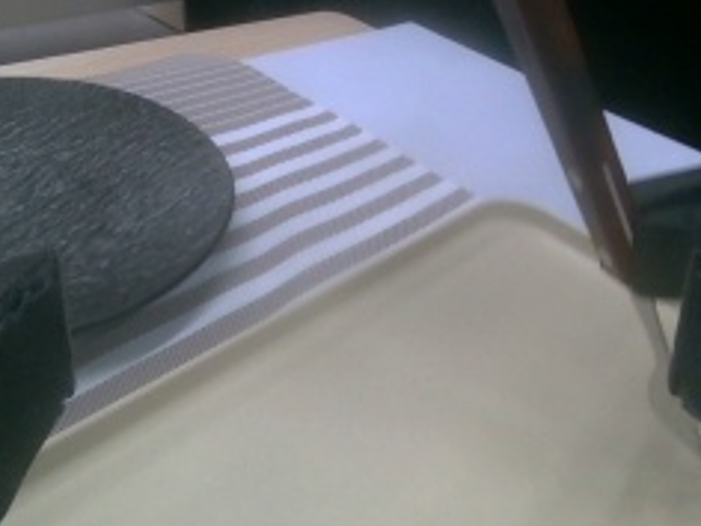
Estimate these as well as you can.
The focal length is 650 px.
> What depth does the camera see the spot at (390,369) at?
Approx. 270 mm.
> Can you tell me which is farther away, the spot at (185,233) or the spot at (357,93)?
The spot at (357,93).
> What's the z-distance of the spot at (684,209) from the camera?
Approx. 176 mm.
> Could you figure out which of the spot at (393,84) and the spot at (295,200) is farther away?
The spot at (393,84).
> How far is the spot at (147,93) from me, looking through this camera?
Approx. 415 mm.
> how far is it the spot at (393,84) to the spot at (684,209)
Approx. 350 mm.
